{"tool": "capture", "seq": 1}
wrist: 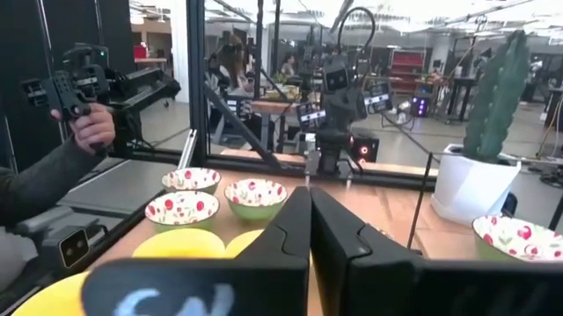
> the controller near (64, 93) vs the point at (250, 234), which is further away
the controller near (64, 93)
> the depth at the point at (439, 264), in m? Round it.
0.03 meters
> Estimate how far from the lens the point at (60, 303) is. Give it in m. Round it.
0.32 meters
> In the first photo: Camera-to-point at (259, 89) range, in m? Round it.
2.41 meters
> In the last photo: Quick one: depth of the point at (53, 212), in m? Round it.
0.63 meters
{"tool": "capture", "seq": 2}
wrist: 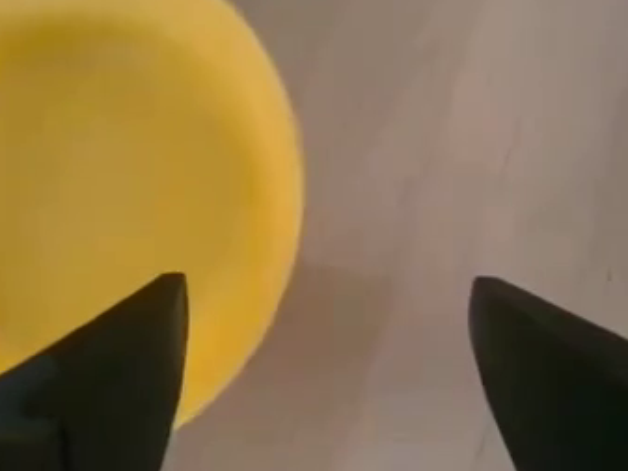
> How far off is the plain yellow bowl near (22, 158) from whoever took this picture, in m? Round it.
0.13 meters
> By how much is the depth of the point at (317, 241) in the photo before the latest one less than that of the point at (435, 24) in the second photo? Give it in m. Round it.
0.06 meters
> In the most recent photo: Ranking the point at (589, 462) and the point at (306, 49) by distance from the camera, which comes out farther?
the point at (306, 49)
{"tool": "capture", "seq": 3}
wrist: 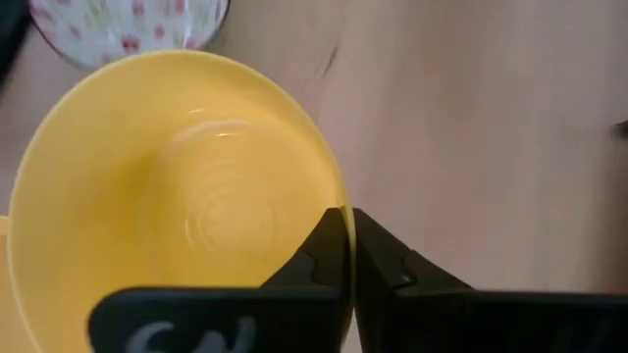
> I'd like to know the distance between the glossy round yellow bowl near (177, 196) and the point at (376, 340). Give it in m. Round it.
0.10 meters
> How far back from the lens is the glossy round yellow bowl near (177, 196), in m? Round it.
0.13 meters
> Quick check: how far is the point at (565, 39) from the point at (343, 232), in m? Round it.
0.30 meters
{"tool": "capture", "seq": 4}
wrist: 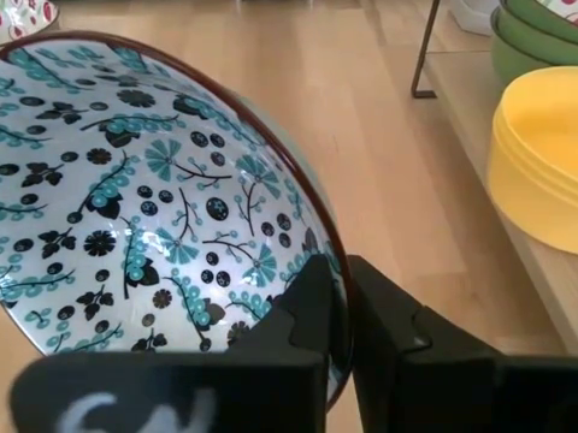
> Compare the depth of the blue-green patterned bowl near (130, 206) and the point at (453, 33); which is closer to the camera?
the blue-green patterned bowl near (130, 206)
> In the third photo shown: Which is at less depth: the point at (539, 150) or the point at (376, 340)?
the point at (376, 340)
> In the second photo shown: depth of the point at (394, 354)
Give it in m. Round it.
0.14 meters
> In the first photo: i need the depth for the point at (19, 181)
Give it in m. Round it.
0.61 meters
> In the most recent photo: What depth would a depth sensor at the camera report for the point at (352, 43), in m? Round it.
0.49 meters
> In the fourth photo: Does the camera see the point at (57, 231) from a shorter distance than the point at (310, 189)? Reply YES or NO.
NO
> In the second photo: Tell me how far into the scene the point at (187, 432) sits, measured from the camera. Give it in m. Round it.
0.13 meters
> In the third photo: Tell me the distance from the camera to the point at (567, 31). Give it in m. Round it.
0.27 meters
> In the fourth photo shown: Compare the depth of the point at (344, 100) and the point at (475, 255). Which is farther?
the point at (344, 100)
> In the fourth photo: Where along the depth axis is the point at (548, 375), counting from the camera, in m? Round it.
0.03 meters
